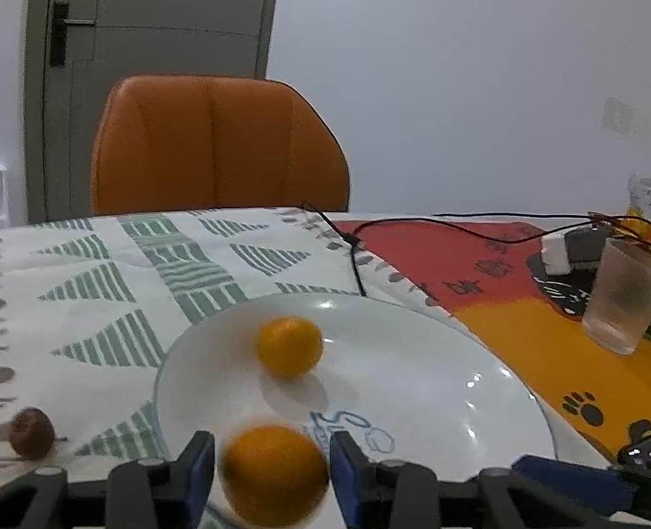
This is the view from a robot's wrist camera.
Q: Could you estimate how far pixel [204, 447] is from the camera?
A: It's 115 mm away.
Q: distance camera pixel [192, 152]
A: It's about 770 mm away.
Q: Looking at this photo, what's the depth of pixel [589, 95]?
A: It's 727 mm away.
